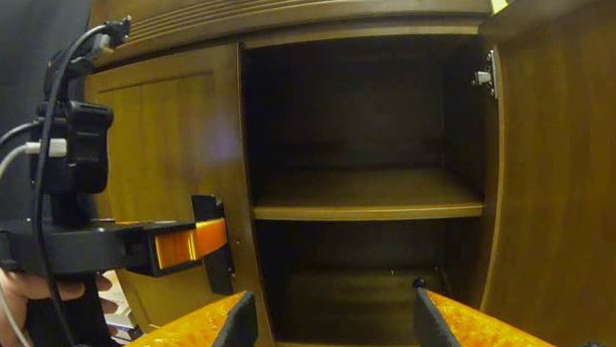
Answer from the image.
**Question:** Distance of the spot at pixel (346, 28) from the lens? Answer in a sentence.
**Answer:** The spot at pixel (346, 28) sits 3.4 inches from the camera.

**Question:** Distance of the spot at pixel (309, 25) from the lens? Answer in a sentence.
**Answer:** The spot at pixel (309, 25) sits 3.4 inches from the camera.

**Question:** Distance of the spot at pixel (137, 28) from the lens? Answer in a sentence.
**Answer:** The spot at pixel (137, 28) sits 3.8 inches from the camera.

